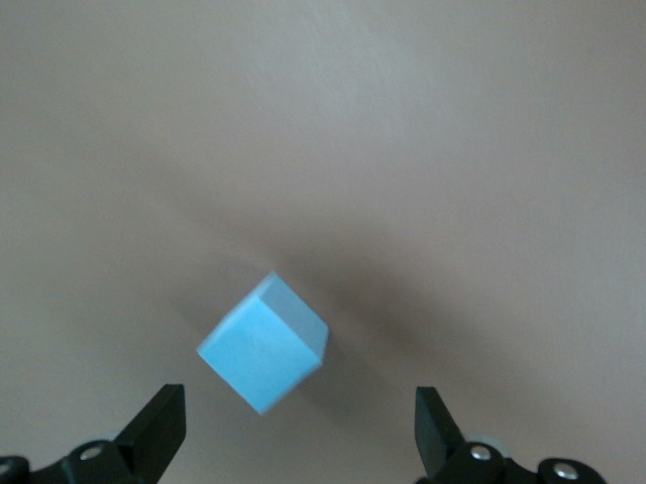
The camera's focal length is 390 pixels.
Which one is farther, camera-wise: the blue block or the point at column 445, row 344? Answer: the point at column 445, row 344
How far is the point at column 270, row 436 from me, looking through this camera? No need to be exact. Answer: 35 cm
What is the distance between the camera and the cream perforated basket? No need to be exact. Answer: cream perforated basket not visible
